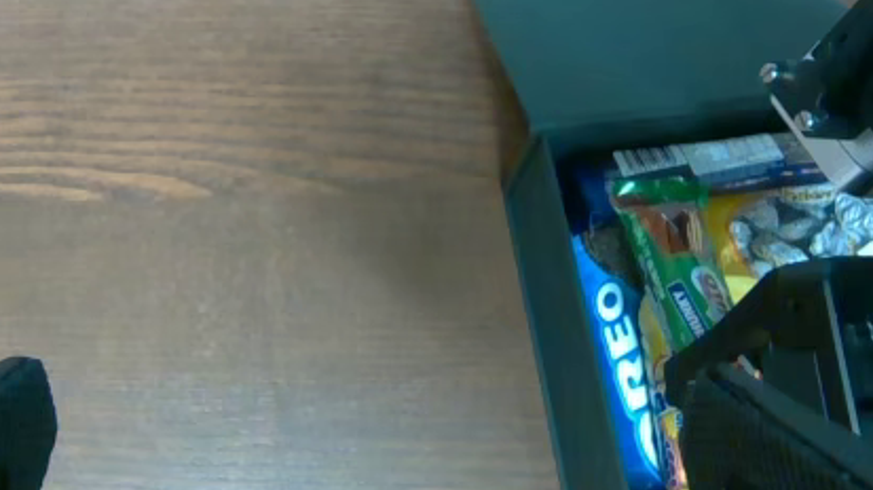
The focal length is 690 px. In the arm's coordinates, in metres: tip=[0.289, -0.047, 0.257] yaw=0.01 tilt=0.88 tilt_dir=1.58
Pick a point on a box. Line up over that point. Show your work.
Box: at (641, 5)
Where the gripper would land: (354, 445)
Gap right in the picture ≈ 0.165 m
Gap up in the picture ≈ 0.236 m
Picture right, in the arm's axes = (cos(yaw), sin(yaw)) = (cos(0.01), sin(0.01)) = (1.000, 0.010)
Picture up, in the arm's axes = (-sin(yaw), cos(yaw)) = (-0.010, 1.000)
Move = gap right * picture right + gap up * picture up = 0.165 * (1.000, 0.010) + 0.236 * (-0.010, 1.000) = (0.163, 0.238) m
Target = tip + move = (0.289, -0.047) + (0.163, 0.238) = (0.452, 0.191) m
Distance to move = sqrt(0.163^2 + 0.238^2) = 0.288 m
Lined up before the move (within 0.02 m)? 0.288 >= 0.02, so no
